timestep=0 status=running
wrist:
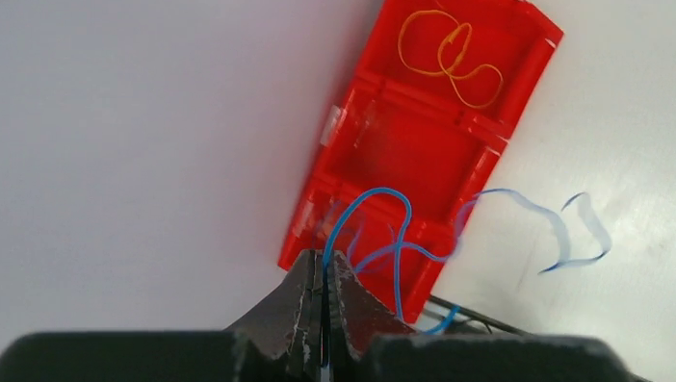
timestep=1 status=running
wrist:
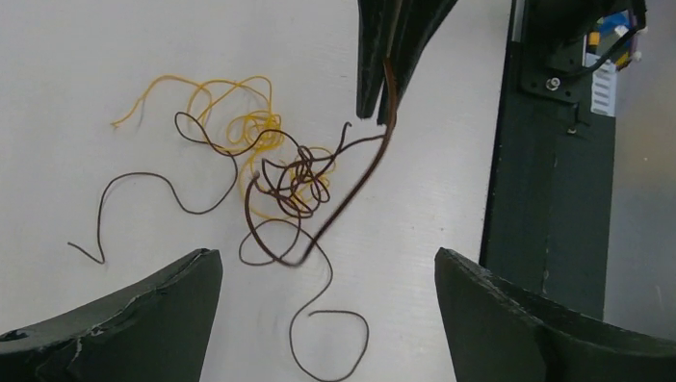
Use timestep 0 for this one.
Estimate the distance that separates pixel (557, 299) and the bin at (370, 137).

Roughly 30.3 centimetres

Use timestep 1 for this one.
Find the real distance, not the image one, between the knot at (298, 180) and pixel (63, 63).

Roughly 26.4 centimetres

